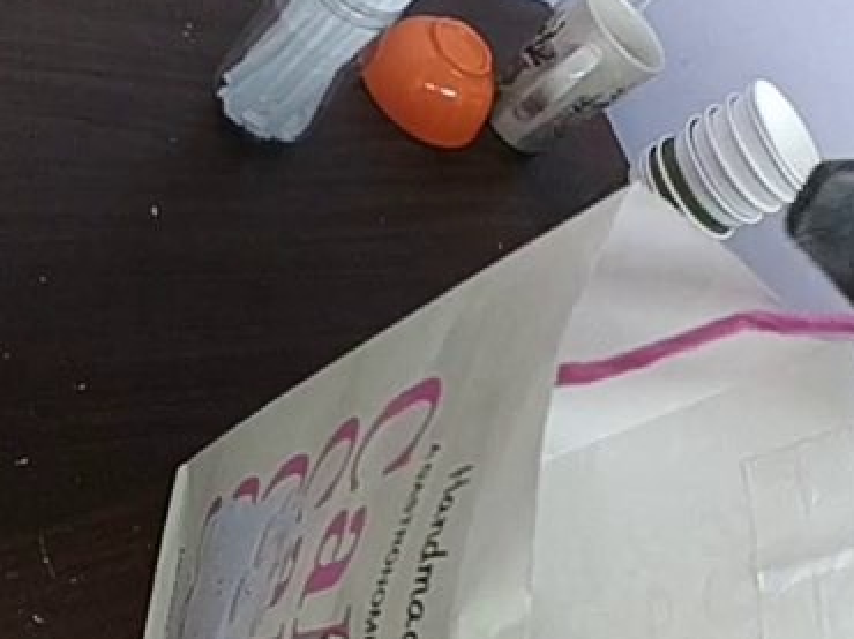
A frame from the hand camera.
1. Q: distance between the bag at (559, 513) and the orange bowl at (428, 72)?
420 millimetres
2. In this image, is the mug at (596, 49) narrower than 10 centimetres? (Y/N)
Y
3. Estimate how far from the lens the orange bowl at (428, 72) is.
546 millimetres
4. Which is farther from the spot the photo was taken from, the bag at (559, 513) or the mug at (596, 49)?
the mug
